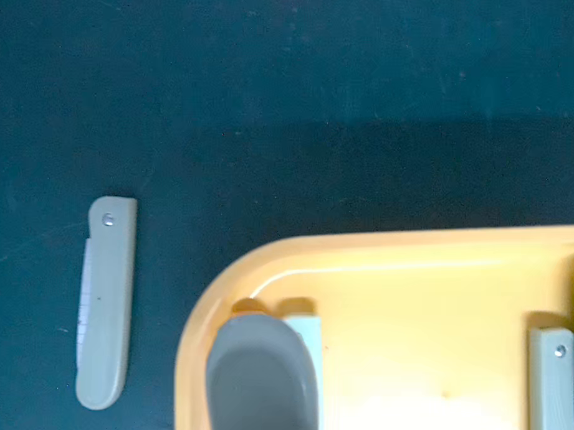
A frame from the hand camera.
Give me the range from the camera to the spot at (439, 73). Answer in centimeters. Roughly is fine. 21 cm
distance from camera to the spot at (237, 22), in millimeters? 209 mm
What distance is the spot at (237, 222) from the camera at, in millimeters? 207 mm
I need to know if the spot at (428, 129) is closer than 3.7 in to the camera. No
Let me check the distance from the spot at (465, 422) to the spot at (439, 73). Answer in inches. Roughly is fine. 6 in
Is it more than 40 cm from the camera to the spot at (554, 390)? No
